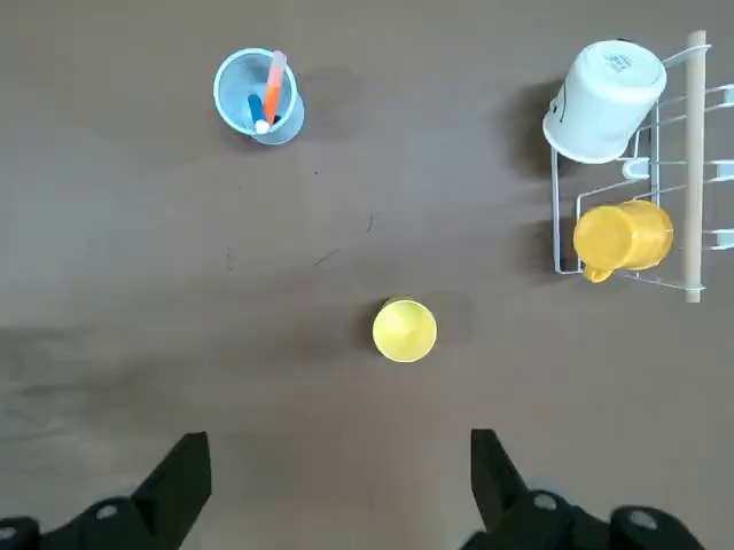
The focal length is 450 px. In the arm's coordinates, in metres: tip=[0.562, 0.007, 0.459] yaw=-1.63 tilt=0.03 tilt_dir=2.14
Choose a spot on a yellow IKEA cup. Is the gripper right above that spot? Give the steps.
Yellow IKEA cup: at (404, 327)
Spot straight below the gripper: (370, 273)
Gap right in the image ≈ 0.041 m
Gap up in the image ≈ -0.057 m
Image right, in the arm's axes = (cos(yaw), sin(yaw)) = (cos(-1.63), sin(-1.63)) = (-0.059, -0.998)
Image up, in the arm's axes = (-sin(yaw), cos(yaw)) = (0.998, -0.059)
Move = gap right · image right + gap up · image up = 0.041 · (-0.059, -0.998) + (-0.057) · (0.998, -0.059) = (-0.059, -0.038) m
Goal = tip + move = (0.562, 0.007) + (-0.059, -0.038) = (0.503, -0.031) m
Distance to move = √((-0.059)² + (-0.038)²) = 0.070 m
Lined up (within 0.02 m)? 0.070 ≥ 0.02, so no
